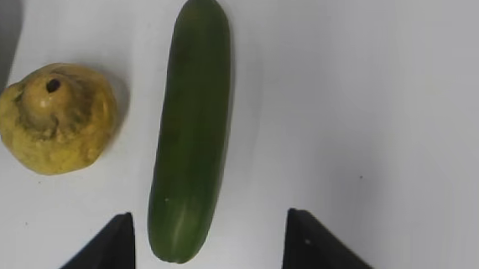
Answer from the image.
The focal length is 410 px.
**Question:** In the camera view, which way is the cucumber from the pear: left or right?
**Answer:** right

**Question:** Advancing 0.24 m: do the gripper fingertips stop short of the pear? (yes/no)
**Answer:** No.

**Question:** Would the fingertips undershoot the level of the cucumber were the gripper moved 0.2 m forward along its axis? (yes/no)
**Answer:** No.

